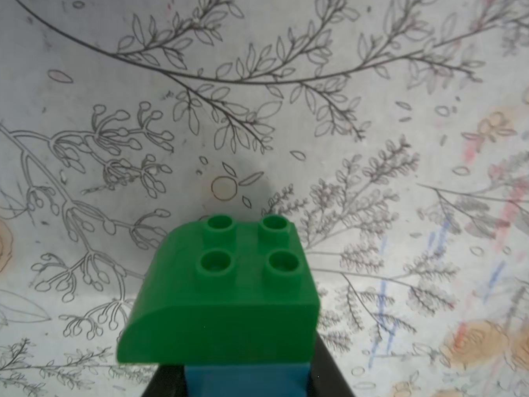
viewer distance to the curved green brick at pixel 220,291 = 6.0 cm.
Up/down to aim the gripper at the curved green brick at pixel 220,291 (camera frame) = Up.
